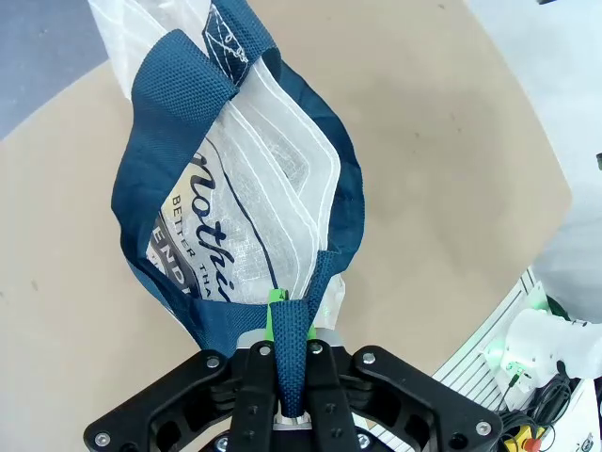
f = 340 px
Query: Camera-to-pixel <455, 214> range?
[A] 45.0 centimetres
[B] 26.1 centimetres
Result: A
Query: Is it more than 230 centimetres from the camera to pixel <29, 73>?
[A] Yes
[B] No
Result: B
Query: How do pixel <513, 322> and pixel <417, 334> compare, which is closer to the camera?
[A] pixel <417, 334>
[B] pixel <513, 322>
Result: A
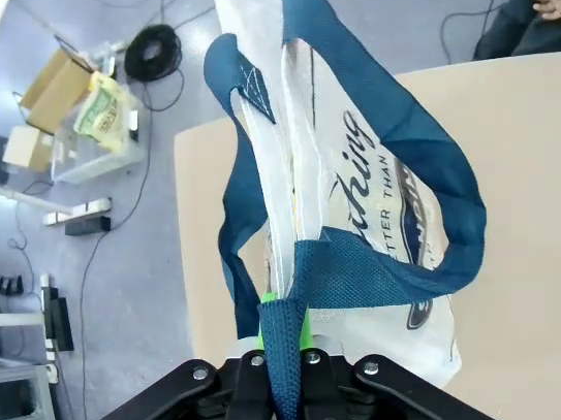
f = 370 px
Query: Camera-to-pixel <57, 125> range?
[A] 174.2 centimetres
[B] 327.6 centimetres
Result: A
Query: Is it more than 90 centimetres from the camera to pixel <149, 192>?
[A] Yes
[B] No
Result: A
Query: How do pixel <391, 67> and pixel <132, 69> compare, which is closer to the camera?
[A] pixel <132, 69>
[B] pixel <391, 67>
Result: B
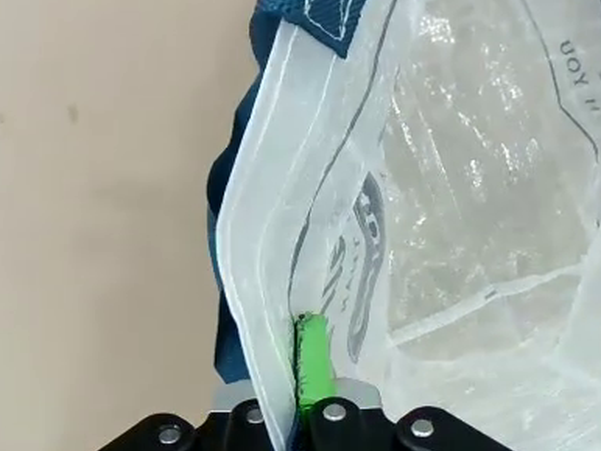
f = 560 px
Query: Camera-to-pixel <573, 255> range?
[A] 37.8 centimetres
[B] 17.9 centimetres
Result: A
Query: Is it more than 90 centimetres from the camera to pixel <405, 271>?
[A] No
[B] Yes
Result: A
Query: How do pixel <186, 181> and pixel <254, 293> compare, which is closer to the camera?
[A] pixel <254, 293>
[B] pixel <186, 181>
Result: A
